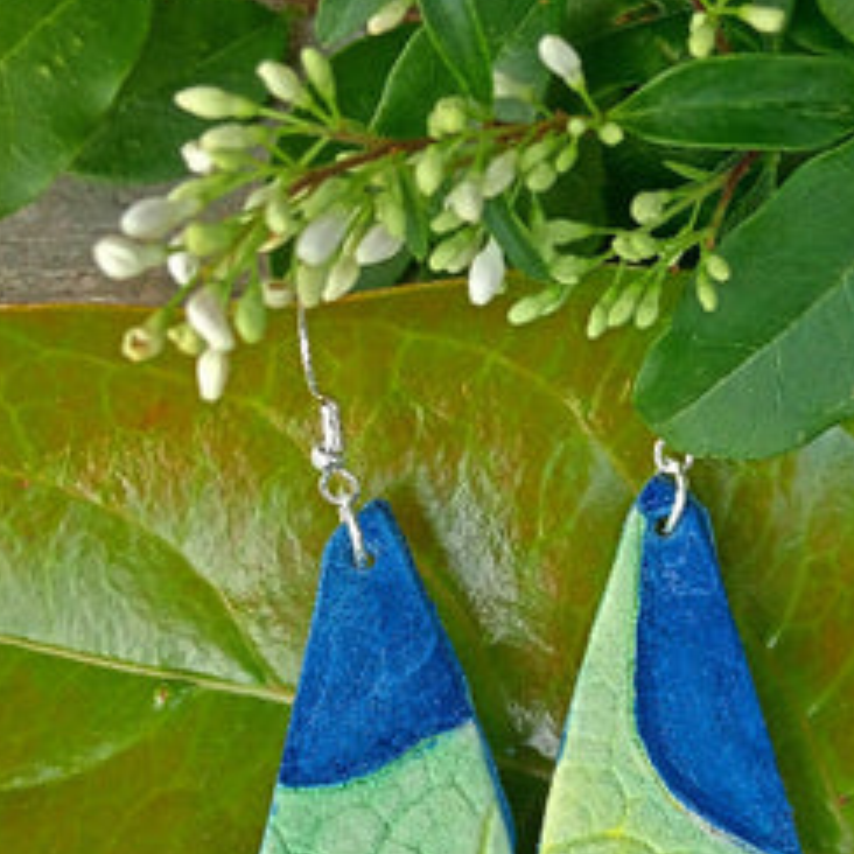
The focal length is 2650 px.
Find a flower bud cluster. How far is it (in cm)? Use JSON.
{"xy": [348, 204], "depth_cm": 16.3}
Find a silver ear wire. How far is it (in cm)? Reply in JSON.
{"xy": [330, 446], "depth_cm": 19.7}
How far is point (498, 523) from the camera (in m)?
0.200
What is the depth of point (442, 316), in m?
0.198
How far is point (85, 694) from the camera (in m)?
0.202
